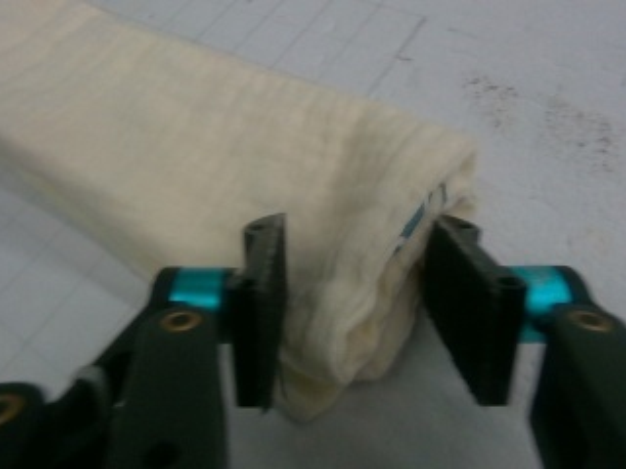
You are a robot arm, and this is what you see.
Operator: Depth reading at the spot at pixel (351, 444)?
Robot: Approximately 3.9 inches.
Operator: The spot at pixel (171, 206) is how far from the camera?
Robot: Its depth is about 4.3 inches.
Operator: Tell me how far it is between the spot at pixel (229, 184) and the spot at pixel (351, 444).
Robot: 2.8 inches or so.
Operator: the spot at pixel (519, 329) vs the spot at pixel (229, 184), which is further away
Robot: My answer is the spot at pixel (229, 184).
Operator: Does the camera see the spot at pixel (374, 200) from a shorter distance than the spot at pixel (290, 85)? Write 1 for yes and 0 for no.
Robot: 1
